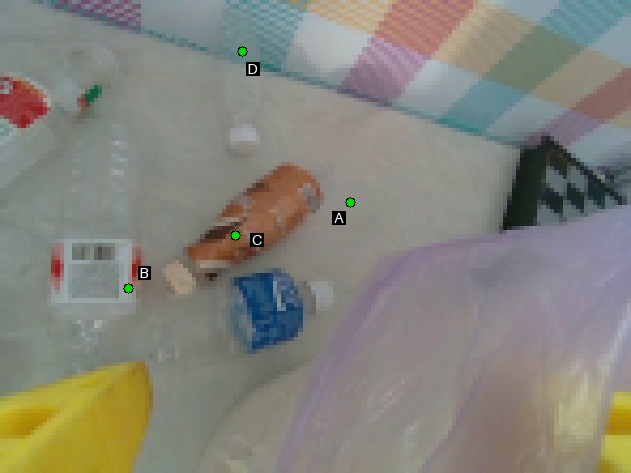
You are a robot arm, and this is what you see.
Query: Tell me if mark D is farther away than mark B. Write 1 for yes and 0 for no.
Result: 1
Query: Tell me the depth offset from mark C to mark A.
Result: 12.1 centimetres
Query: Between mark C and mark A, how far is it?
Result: 17.1 centimetres
